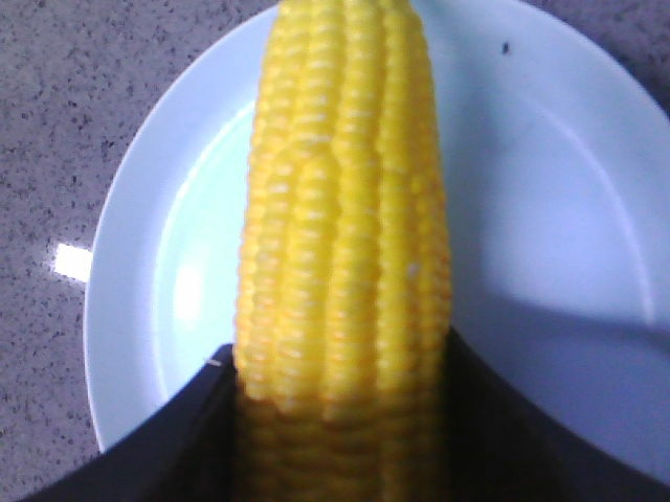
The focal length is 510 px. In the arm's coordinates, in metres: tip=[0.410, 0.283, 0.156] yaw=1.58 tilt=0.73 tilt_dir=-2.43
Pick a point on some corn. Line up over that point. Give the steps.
Corn: pixel (345, 295)
Where the gripper would land: (344, 380)
Offset right in the image ≈ 0.013 m
Offset up in the image ≈ 0.017 m
Image right, in the arm's axes = (cos(yaw), sin(yaw)) = (cos(1.58), sin(1.58)) = (-0.009, 1.000)
Image up, in the arm's axes = (-sin(yaw), cos(yaw)) = (-1.000, -0.009)
Move = offset right * image right + offset up * image up = 0.013 * (-0.009, 1.000) + 0.017 * (-1.000, -0.009) = (-0.017, 0.013) m
New position = tip + move = (0.410, 0.283) + (-0.017, 0.013) = (0.393, 0.296) m
Length of the move = sqrt((-0.017)^2 + 0.013^2) = 0.021 m
Already lined up (within 0.02 m)? 0.021 >= 0.02, so no
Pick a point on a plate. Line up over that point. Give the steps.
Plate: pixel (557, 141)
Where the gripper would land: (344, 380)
Offset right in the image ≈ 0.046 m
Offset up in the image ≈ 0.056 m
Image right, in the arm's axes = (cos(yaw), sin(yaw)) = (cos(1.58), sin(1.58)) = (-0.009, 1.000)
Image up, in the arm's axes = (-sin(yaw), cos(yaw)) = (-1.000, -0.009)
Move = offset right * image right + offset up * image up = 0.046 * (-0.009, 1.000) + 0.056 * (-1.000, -0.009) = (-0.056, 0.045) m
New position = tip + move = (0.410, 0.283) + (-0.056, 0.045) = (0.354, 0.328) m
Length of the move = sqrt((-0.056)^2 + 0.045^2) = 0.072 m
Already lined up (within 0.02 m)? 0.072 >= 0.02, so no
